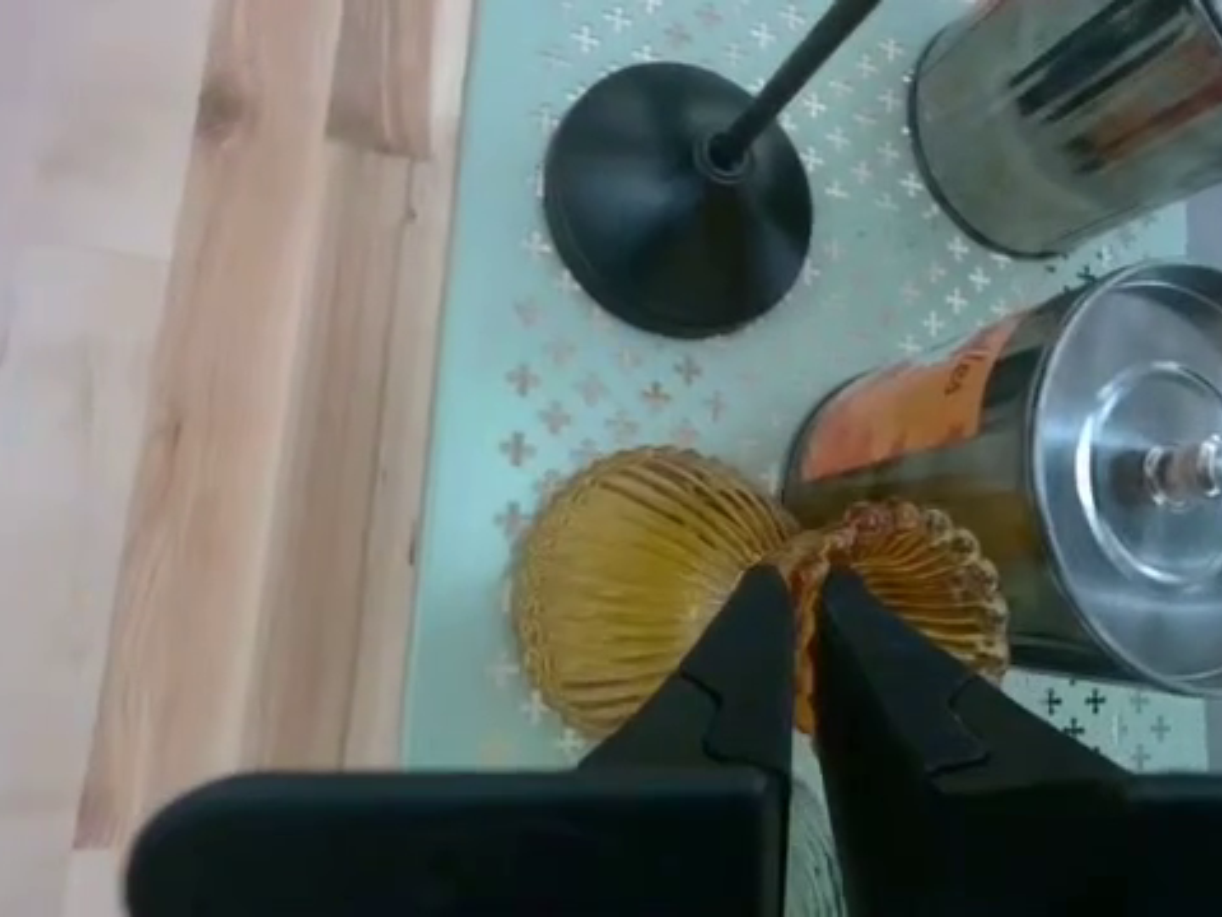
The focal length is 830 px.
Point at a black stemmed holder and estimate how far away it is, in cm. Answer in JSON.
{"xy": [678, 189], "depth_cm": 18.4}
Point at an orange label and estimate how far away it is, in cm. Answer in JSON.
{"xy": [915, 421], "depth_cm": 14.9}
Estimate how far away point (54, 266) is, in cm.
28.3
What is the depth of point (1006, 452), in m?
0.12
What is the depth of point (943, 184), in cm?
22.8
